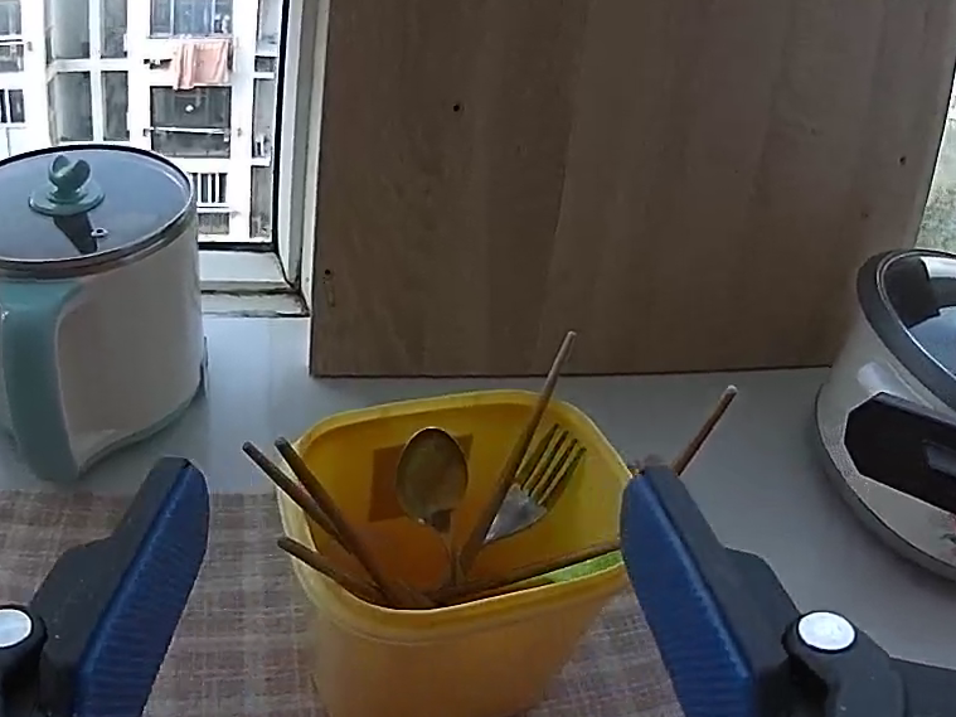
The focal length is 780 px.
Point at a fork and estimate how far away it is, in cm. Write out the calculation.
Location: (548, 468)
Opposite edges: (506, 537), (569, 432)
Size in pixels = sqrt((569 - 506)^2 + (537 - 432)^2) = 122 px
Real size ≈ 5.9 cm
Distance = focal length * real size / size in pixels = 780 * 5.9 / 122 = 37.7 cm
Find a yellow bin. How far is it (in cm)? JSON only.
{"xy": [394, 678], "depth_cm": 27.8}
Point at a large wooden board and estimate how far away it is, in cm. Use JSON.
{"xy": [632, 92], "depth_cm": 52.3}
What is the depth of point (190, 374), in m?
0.505
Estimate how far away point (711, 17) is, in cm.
50.9
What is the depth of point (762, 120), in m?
0.548
